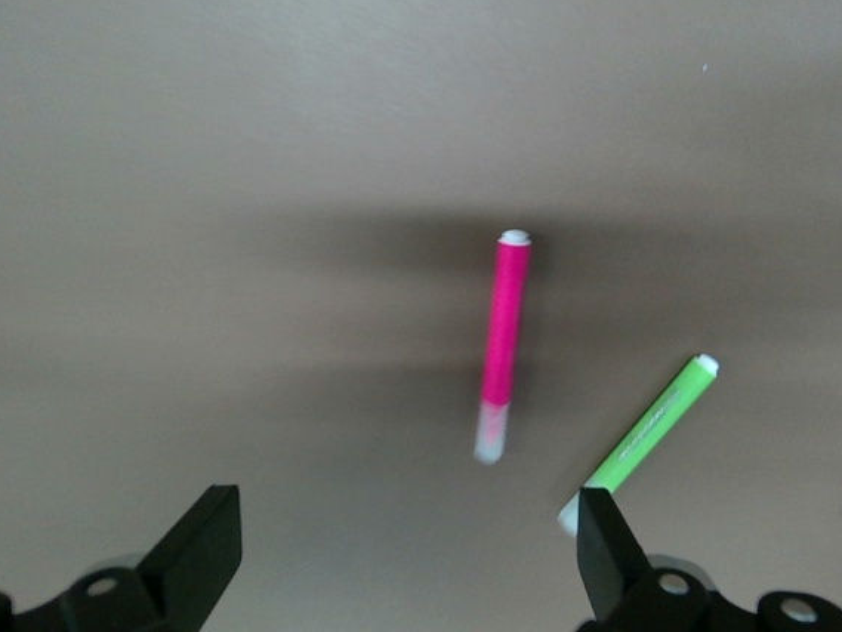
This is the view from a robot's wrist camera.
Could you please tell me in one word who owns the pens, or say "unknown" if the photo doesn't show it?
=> Unknown
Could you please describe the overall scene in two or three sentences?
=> Two slim, brightly coloured pens with pale ends lie on a plain greyish surface with soft shadows across it. Two black gripper fingers reach in from the bottom edge, and one of them overlaps the end of one pen.
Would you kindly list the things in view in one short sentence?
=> There is a pink marker, a green marker and two black gripper fingers on or above a plain grey surface.
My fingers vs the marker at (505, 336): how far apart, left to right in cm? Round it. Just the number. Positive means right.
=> +4
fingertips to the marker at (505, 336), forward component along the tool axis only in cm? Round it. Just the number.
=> 14
